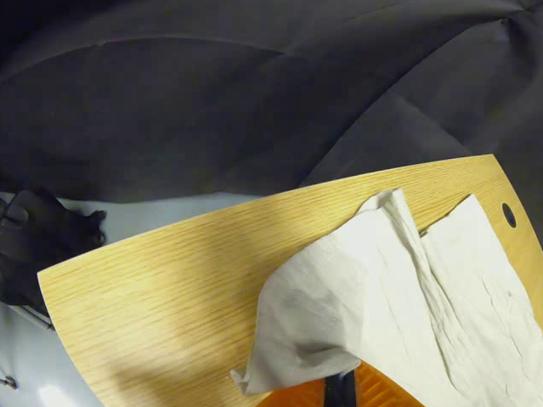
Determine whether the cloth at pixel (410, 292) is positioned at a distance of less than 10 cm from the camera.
No

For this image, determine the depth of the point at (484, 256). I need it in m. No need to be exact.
0.27 m

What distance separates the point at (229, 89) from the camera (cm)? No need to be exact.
45 cm

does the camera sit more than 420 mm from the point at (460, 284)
No

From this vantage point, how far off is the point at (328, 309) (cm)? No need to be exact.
16 cm

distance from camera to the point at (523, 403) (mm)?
150 mm

